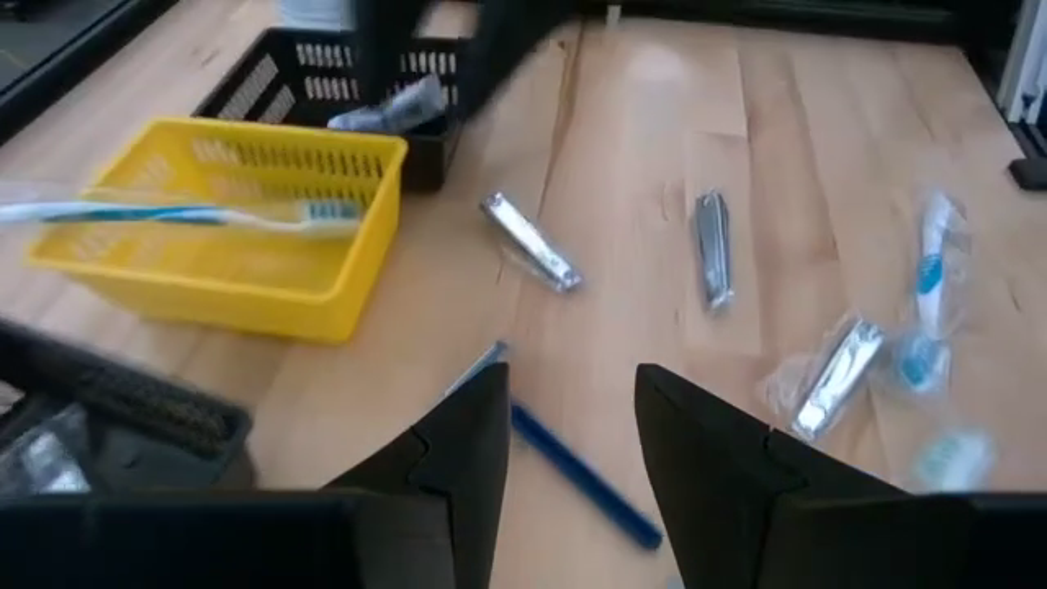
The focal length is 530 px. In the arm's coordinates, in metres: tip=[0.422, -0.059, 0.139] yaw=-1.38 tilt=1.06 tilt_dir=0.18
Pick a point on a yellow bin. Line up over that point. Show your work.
Yellow bin: pixel (282, 272)
Where the gripper would land: (545, 566)
Gap right in the picture: about -0.146 m
Gap up in the picture: about 0.147 m
Picture right, in the arm's axes = (cos(yaw), sin(yaw)) = (cos(-1.38), sin(-1.38)) = (0.190, -0.982)
Picture up, in the arm's axes = (-sin(yaw), cos(yaw)) = (0.982, 0.190)
Move = gap right * picture right + gap up * picture up = -0.146 * (0.190, -0.982) + 0.147 * (0.982, 0.190) = (0.117, 0.171) m
Target = tip + move = (0.422, -0.059) + (0.117, 0.171) = (0.539, 0.112) m
Distance to move = sqrt(0.117^2 + 0.171^2) = 0.207 m
Lined up already (within 0.02 m)? 0.207 >= 0.02, so no
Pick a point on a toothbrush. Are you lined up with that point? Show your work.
Toothbrush: pixel (329, 218)
Where the gripper would land: (545, 566)
Gap right in the picture: about -0.118 m
Gap up in the picture: about 0.169 m
Picture right, in the arm's axes = (cos(yaw), sin(yaw)) = (cos(-1.38), sin(-1.38)) = (0.190, -0.982)
Picture up, in the arm's axes = (-sin(yaw), cos(yaw)) = (0.982, 0.190)
Move = gap right * picture right + gap up * picture up = -0.118 * (0.190, -0.982) + 0.169 * (0.982, 0.190) = (0.144, 0.148) m
Target = tip + move = (0.422, -0.059) + (0.144, 0.148) = (0.566, 0.089) m
Distance to move = sqrt(0.144^2 + 0.148^2) = 0.206 m
Lined up (within 0.02 m)? 0.206 >= 0.02, so no
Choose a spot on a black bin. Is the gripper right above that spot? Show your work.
Black bin: pixel (288, 84)
Where the gripper would land: (545, 566)
Gap right in the picture: about -0.185 m
Gap up in the picture: about 0.317 m
Picture right, in the arm's axes = (cos(yaw), sin(yaw)) = (cos(-1.38), sin(-1.38)) = (0.190, -0.982)
Picture up, in the arm's axes = (-sin(yaw), cos(yaw)) = (0.982, 0.190)
Move = gap right * picture right + gap up * picture up = -0.185 * (0.190, -0.982) + 0.317 * (0.982, 0.190) = (0.276, 0.242) m
Target = tip + move = (0.422, -0.059) + (0.276, 0.242) = (0.698, 0.183) m
Distance to move = sqrt(0.276^2 + 0.242^2) = 0.367 m
Lined up (within 0.02 m)? 0.367 >= 0.02, so no
